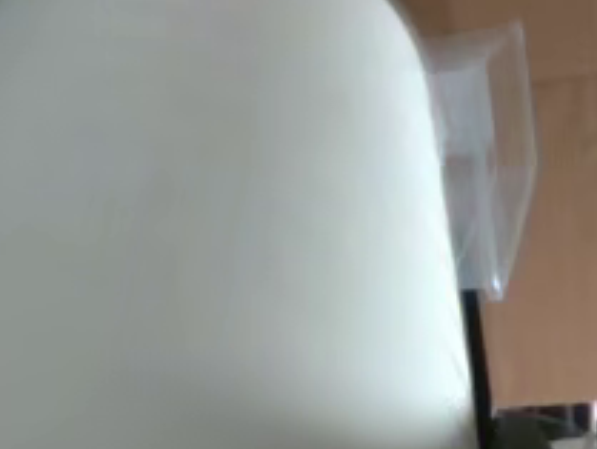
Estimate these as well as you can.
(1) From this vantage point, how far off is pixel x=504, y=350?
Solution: 1.175 metres
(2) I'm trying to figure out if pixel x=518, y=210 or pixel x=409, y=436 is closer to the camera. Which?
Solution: Pixel x=409, y=436
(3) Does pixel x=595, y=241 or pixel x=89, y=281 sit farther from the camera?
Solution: Pixel x=595, y=241
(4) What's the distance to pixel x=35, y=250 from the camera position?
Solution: 0.073 metres
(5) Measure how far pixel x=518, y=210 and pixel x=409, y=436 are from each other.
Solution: 0.623 metres
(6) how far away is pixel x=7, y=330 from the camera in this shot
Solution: 0.067 metres
